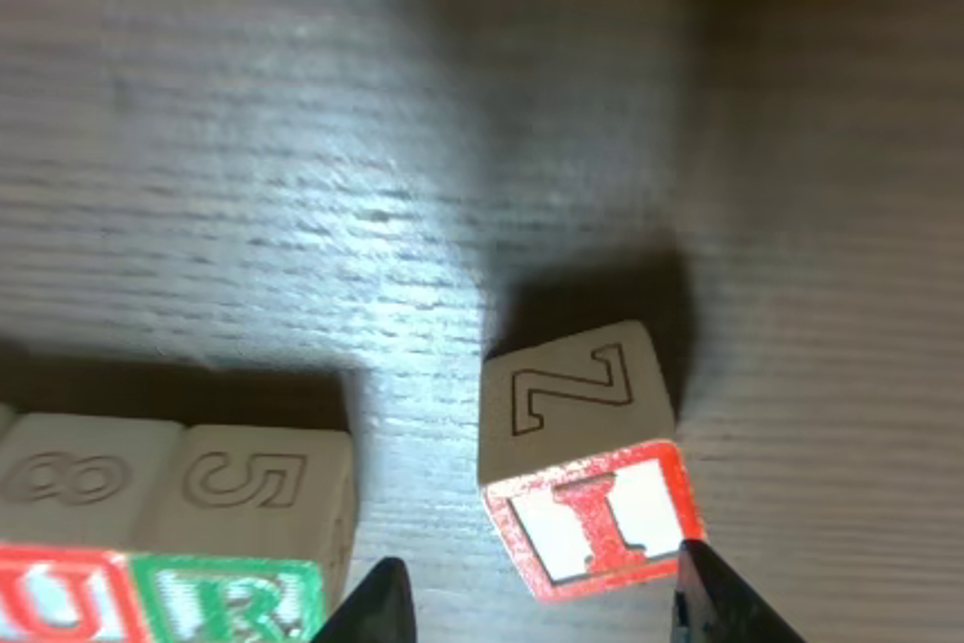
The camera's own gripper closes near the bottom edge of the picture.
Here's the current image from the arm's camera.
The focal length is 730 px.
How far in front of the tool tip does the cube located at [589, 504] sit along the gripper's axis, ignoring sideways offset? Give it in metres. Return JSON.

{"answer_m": 0.019}

